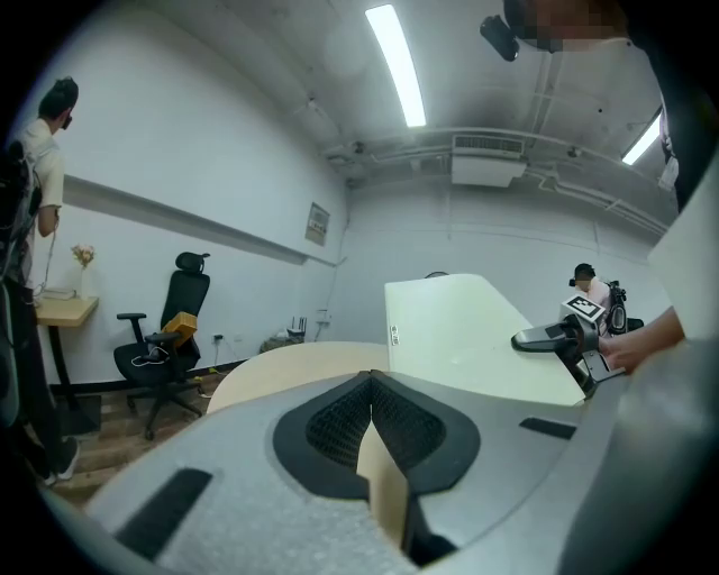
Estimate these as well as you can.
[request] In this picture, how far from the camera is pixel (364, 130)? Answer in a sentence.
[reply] Its depth is about 1.79 meters.
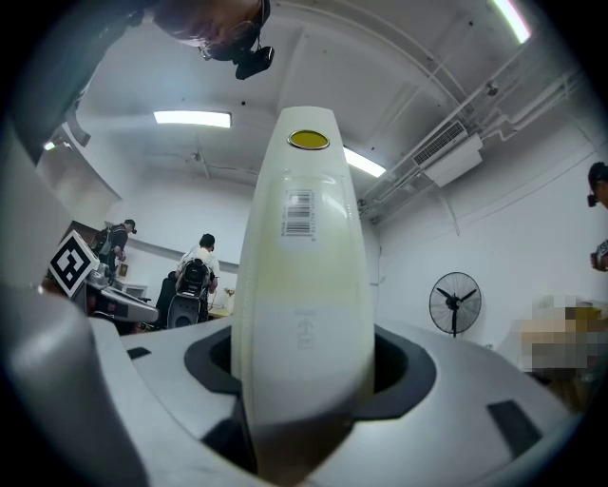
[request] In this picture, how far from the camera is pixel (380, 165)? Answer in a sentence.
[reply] Its depth is about 1.70 meters.
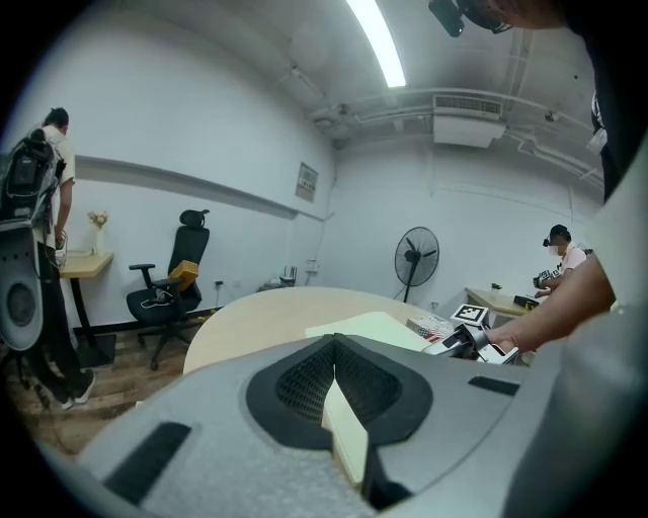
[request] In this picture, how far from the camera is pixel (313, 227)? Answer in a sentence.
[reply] Its depth is about 2.61 meters.
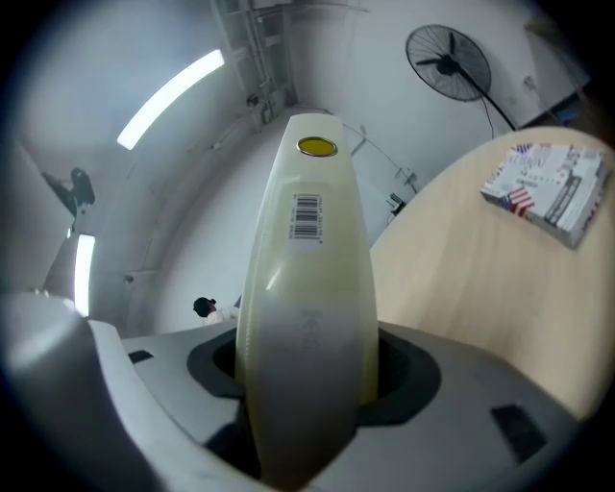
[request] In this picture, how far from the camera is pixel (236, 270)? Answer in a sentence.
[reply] Its depth is about 1.92 meters.
